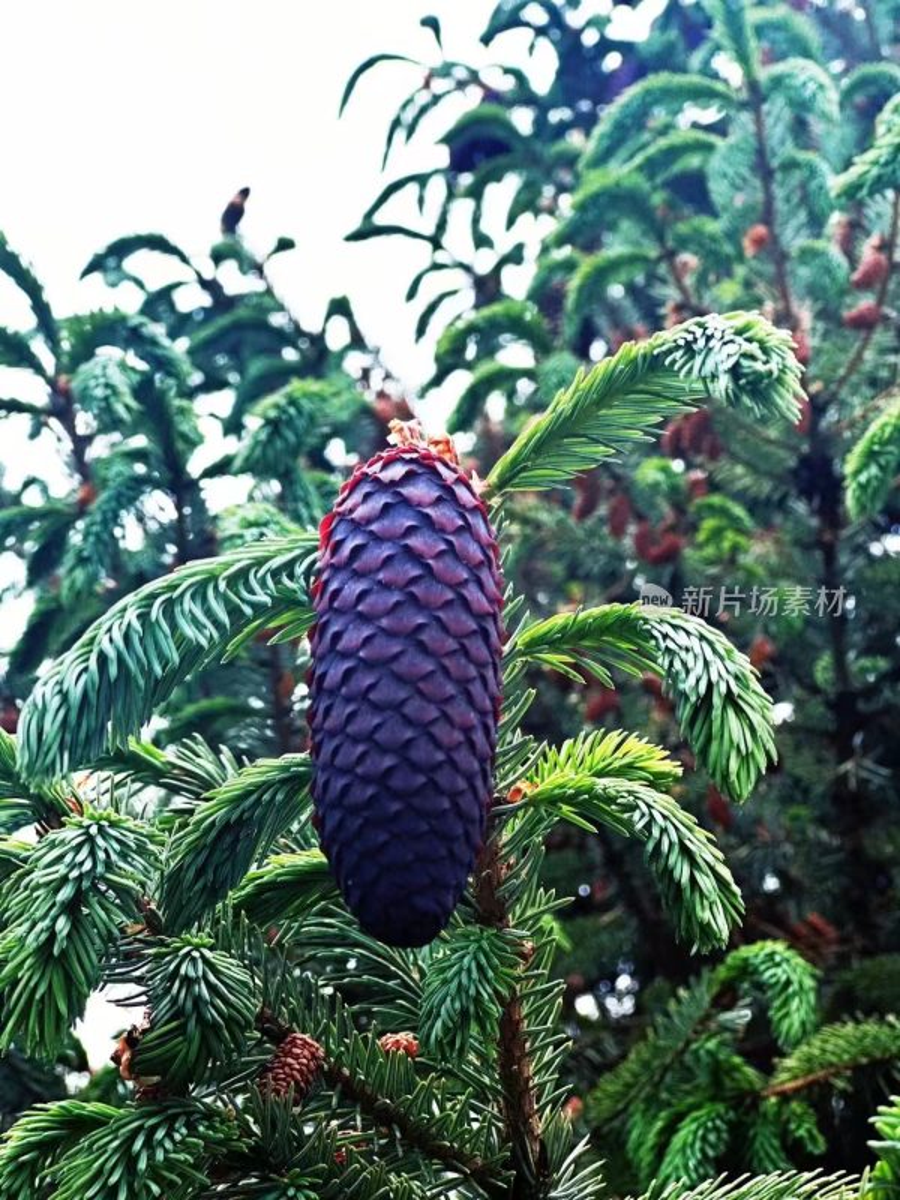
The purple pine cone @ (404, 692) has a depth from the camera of 32 cm.
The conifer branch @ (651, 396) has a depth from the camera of 38 cm.
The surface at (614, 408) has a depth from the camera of 38 cm.
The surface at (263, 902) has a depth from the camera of 37 cm.
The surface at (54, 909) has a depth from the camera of 32 cm.
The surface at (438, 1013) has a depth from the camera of 34 cm.
